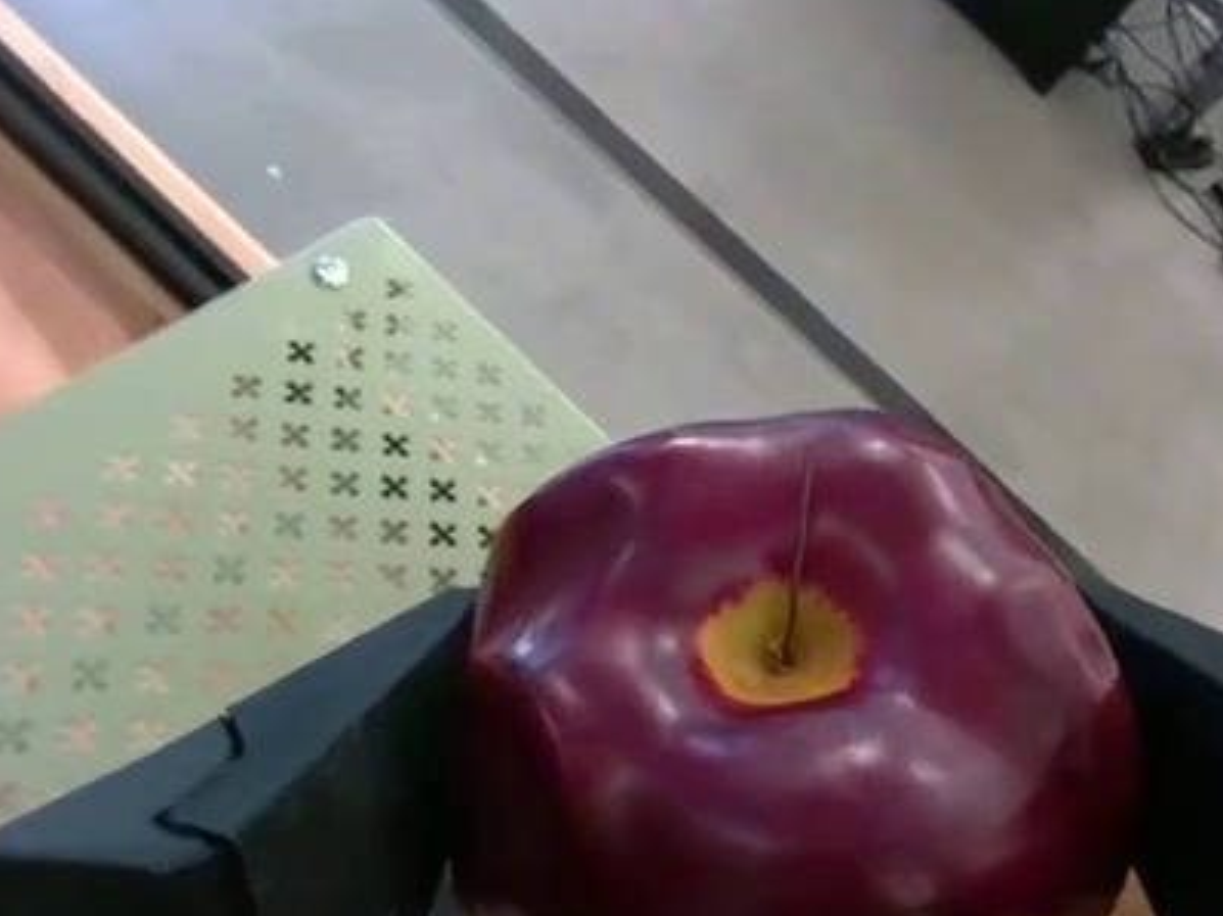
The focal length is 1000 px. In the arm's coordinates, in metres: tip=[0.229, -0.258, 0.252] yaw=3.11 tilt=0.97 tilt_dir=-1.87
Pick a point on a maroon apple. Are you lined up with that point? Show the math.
Maroon apple: at (786, 724)
Where the gripper would land, going straight down: (800, 636)
Offset right in the image ≈ -0.013 m
Offset up in the image ≈ -0.018 m
Image right, in the arm's axes = (cos(yaw), sin(yaw)) = (cos(3.11), sin(3.11)) = (-1.000, 0.032)
Image up, in the arm's axes = (-sin(yaw), cos(yaw)) = (-0.032, -1.000)
Move = offset right × image right + offset up × image up = -0.013 × (-1.000, 0.032) + (-0.018) × (-0.032, -1.000) = (0.014, 0.018) m
Target = tip + move = (0.229, -0.258) + (0.014, 0.018) = (0.243, -0.240) m
Length of the move = √(0.014² + 0.018²) = 0.023 m
Lined up (within 0.02 m)? 0.023 ≥ 0.02, so no
